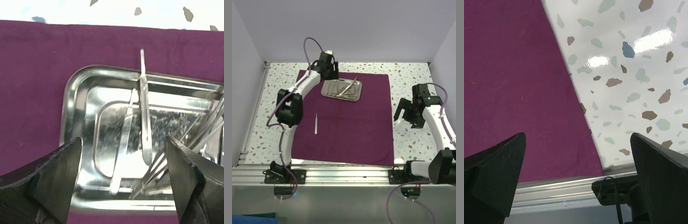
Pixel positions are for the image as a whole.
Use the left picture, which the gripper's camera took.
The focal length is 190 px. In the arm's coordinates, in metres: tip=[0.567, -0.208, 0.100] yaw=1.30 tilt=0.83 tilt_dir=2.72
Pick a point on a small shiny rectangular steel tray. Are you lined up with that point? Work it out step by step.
Small shiny rectangular steel tray: at (71, 111)
Going straight down, the gripper lands at: (116, 127)
Gap right in the picture ≈ -0.050 m
Gap up in the picture ≈ 0.019 m
Picture right, in the arm's axes = (cos(yaw), sin(yaw)) = (cos(1.30), sin(1.30)) = (0.267, 0.964)
Picture up, in the arm's axes = (-sin(yaw), cos(yaw)) = (-0.964, 0.267)
Move = gap right × picture right + gap up × picture up = -0.050 × (0.267, 0.964) + 0.019 × (-0.964, 0.267) = (-0.032, -0.043) m
Goal = tip + move = (0.567, -0.208) + (-0.032, -0.043) = (0.535, -0.251) m
Distance to move = √((-0.032)² + (-0.043)²) = 0.054 m
Lined up (within 0.02 m)? 0.054 ≥ 0.02, so no
